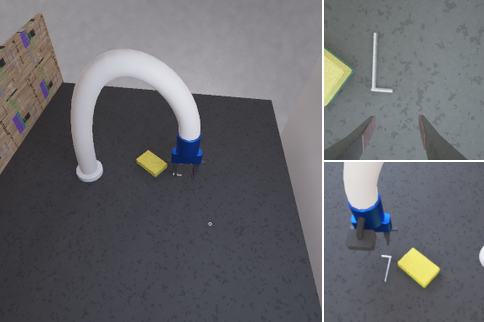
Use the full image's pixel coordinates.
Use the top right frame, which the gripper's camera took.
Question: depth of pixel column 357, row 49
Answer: 5.2 inches.

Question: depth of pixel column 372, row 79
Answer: 5.3 inches.

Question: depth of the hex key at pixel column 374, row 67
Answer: 5.1 inches.

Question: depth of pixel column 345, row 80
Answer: 5.2 inches.

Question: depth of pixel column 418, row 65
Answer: 5.3 inches.

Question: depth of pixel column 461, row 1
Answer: 4.7 inches.

